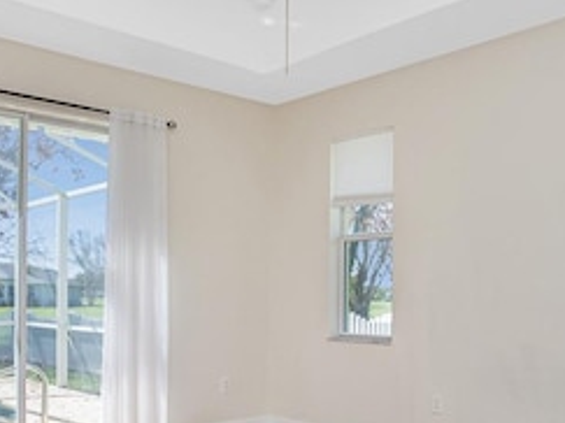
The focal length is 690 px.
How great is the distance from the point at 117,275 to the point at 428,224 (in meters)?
2.33

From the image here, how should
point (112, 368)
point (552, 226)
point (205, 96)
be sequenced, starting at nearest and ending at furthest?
point (552, 226), point (112, 368), point (205, 96)

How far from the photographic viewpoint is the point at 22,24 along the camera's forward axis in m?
4.70

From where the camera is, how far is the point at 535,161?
440cm

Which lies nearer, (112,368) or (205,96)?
(112,368)

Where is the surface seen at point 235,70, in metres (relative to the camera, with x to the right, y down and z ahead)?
(-0.34, -1.05, 5.53)

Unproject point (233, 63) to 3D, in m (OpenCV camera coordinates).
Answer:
(-0.35, -1.08, 5.42)

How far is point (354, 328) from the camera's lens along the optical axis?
18.5 feet

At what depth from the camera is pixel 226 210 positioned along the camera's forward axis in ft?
19.8

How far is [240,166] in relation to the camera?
6159mm

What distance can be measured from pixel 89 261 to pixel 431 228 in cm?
255

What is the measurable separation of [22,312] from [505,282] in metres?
3.30

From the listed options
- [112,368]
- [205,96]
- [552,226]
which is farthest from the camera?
[205,96]

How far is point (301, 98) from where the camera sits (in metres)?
6.25

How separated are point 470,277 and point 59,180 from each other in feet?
9.95

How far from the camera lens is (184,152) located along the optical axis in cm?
579

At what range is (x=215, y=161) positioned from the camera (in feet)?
19.6

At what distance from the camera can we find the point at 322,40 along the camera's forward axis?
16.7 feet

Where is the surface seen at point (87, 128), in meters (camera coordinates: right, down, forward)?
(-1.43, -0.58, 5.35)

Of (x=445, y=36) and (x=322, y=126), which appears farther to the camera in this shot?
(x=322, y=126)

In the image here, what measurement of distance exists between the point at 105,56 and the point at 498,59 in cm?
278

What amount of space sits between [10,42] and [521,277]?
12.4 feet
